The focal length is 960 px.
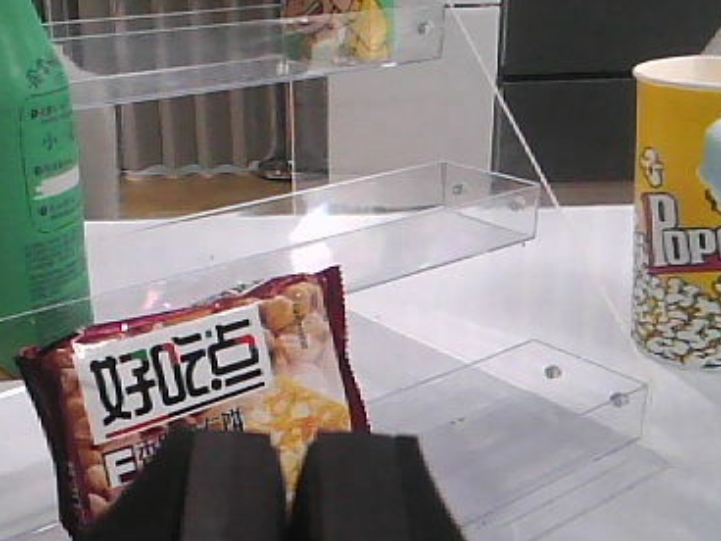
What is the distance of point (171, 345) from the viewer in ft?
1.18

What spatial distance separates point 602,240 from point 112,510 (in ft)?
2.64

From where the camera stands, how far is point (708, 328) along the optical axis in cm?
60.0

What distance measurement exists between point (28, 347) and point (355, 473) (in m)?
0.29

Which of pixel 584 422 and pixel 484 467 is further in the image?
pixel 584 422

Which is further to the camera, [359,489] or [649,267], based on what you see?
[649,267]

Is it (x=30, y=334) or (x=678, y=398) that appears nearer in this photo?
(x=30, y=334)

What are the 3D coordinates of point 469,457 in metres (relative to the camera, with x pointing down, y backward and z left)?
(0.099, -0.513, -0.057)

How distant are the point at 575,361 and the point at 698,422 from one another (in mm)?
93

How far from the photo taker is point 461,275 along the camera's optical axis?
0.78m

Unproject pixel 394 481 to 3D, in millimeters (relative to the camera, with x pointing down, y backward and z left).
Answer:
(22, -101, -4)

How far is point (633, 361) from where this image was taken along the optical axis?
24.76 inches

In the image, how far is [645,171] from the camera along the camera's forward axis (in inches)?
23.38

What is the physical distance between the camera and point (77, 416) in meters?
0.34

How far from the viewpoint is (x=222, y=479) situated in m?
0.10

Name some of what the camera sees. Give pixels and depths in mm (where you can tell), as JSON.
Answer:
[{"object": "yellow popcorn cup", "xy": [714, 206]}, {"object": "maroon cracker packet", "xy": [206, 406], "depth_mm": 368}]

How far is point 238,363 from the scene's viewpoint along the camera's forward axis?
37.8cm

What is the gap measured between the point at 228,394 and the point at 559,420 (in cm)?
24.5
